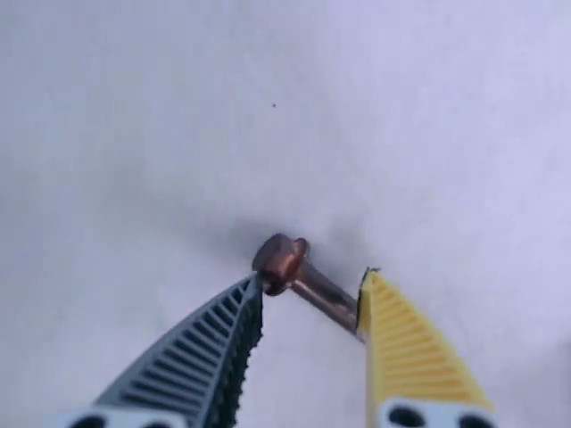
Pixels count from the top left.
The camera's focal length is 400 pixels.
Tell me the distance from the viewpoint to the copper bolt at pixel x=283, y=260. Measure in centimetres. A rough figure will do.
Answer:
about 12 cm
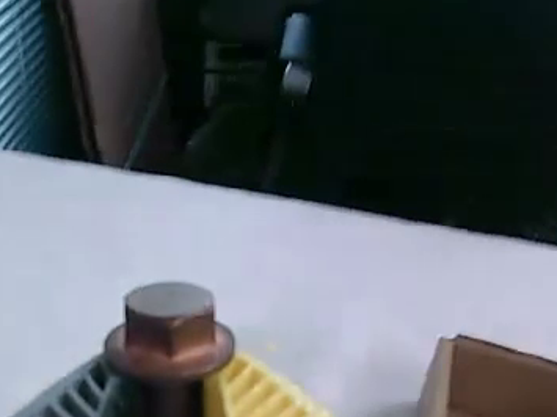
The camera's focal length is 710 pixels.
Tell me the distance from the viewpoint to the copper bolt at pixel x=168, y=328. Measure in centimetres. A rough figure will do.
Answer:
about 11 cm
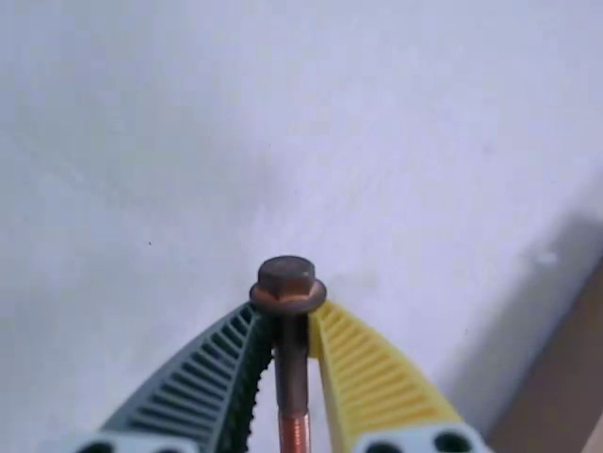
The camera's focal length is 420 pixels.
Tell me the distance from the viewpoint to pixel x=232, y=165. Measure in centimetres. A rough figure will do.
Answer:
about 19 cm
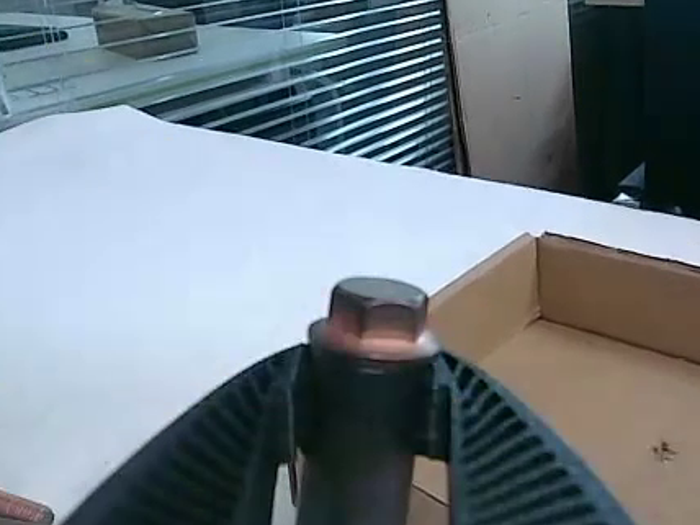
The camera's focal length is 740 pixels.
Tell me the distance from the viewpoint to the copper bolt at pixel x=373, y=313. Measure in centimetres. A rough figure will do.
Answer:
about 12 cm
